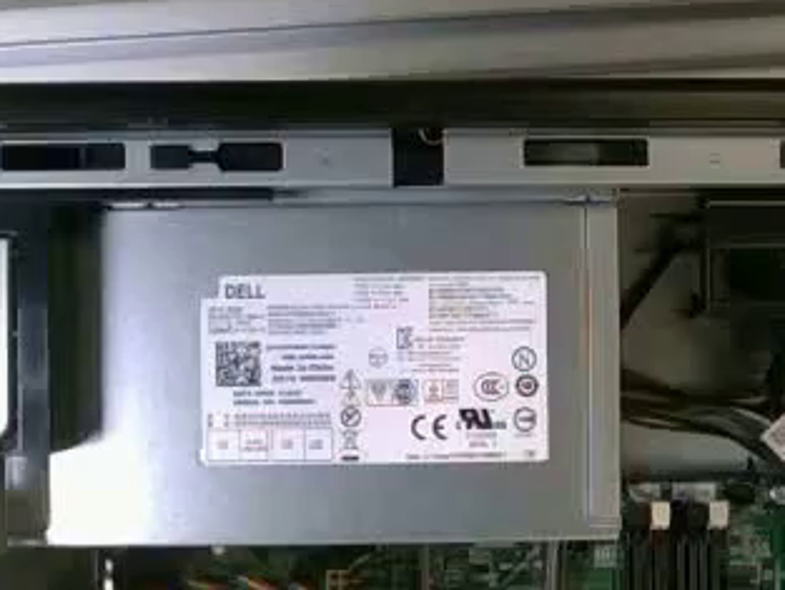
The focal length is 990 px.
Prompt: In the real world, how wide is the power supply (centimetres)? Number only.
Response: 7.5

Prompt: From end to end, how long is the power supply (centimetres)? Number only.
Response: 11.6

